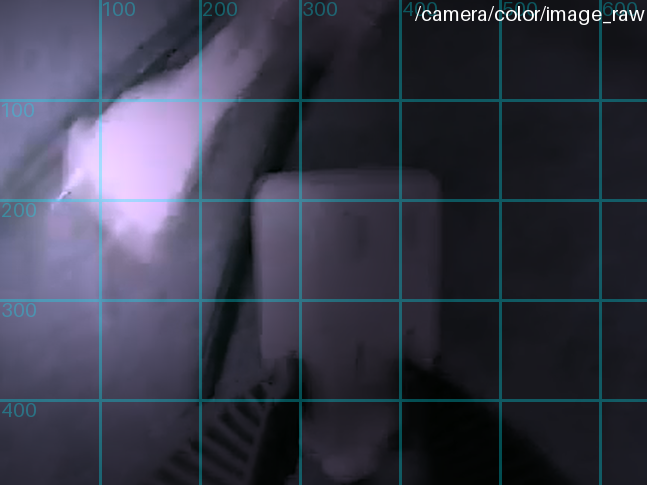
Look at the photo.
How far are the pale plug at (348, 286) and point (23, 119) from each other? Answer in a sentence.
They're about 71 millimetres apart.

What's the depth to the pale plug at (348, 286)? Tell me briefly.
Roughly 115 millimetres.

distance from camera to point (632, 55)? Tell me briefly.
Close to 125 millimetres.

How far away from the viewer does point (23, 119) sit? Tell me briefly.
Depth: 134 millimetres.

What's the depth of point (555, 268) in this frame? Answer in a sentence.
I'd say 131 millimetres.

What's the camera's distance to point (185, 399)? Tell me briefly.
Somewhere near 139 millimetres.

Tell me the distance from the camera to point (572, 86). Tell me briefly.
Around 127 millimetres.

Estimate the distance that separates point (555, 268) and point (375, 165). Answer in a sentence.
The distance is about 41 millimetres.

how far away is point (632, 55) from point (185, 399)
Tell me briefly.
About 111 millimetres.

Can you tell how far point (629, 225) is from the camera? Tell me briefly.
129 millimetres.

